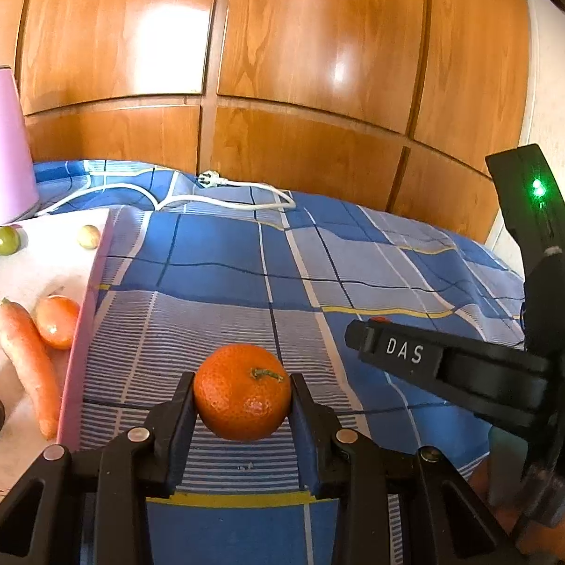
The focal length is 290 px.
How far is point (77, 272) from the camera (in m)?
0.23
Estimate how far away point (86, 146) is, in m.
0.41
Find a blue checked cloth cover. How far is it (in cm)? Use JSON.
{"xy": [224, 269], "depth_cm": 26.6}
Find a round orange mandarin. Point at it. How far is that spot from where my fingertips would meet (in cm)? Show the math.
Where the fingertips would meet: at (240, 379), depth ≈ 13.1 cm
Round orange mandarin: at (242, 392), depth ≈ 9.3 cm
Ahead = object depth - fingertip depth = 9.3 - 13.1 = -3.8 cm
Right of the fingertips ≈ 0.1 cm
Down from the fingertips ≈ -0.5 cm
Total distance = √(ahead² + right² + down²) = √((-3.8)² + 0.1² + (-0.5)²) = 3.8 cm
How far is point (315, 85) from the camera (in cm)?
37.3
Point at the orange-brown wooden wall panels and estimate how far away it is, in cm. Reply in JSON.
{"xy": [290, 73], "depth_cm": 35.9}
